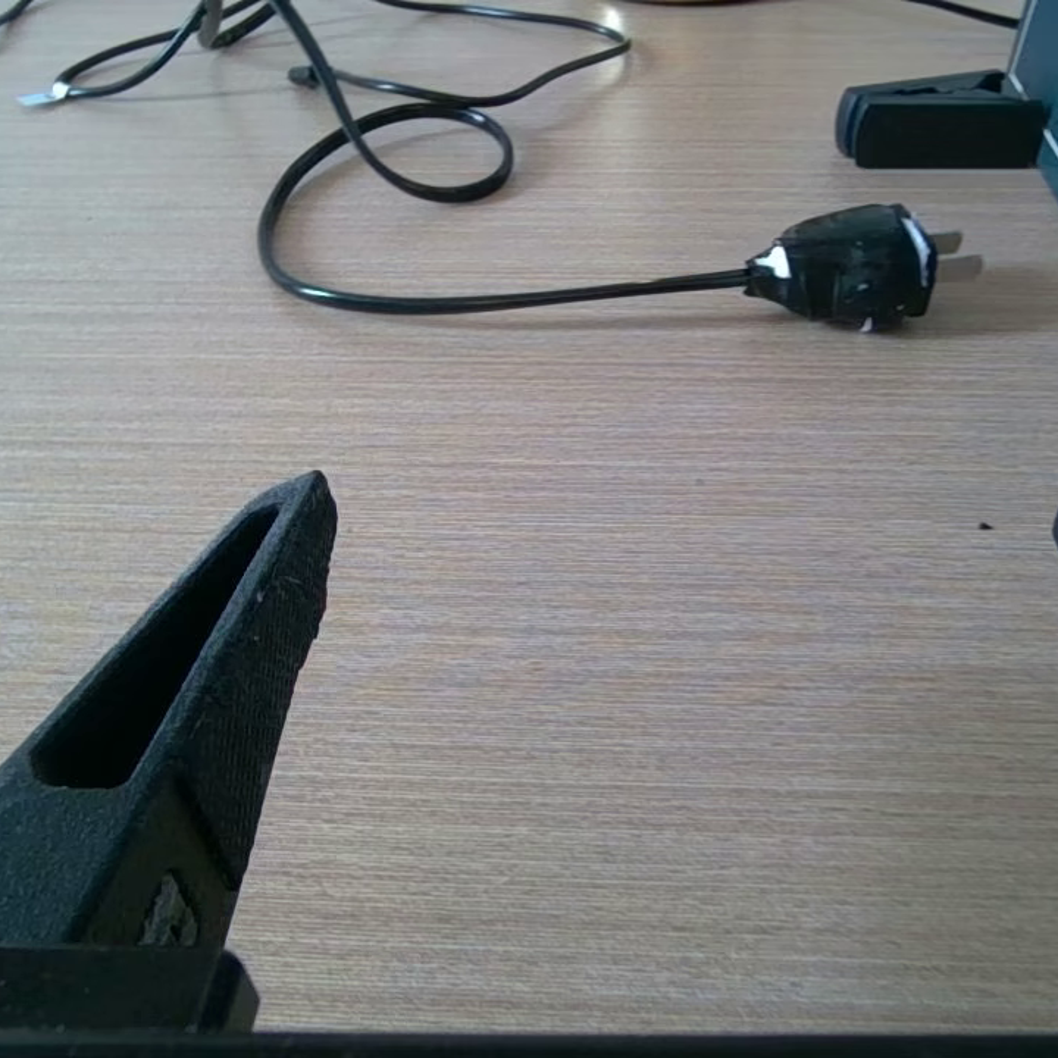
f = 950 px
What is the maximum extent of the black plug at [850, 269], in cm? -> Roughly 5.9 centimetres.
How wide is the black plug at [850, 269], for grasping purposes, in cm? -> Roughly 2.9 centimetres.
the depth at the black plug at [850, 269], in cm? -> Roughly 22.5 centimetres.
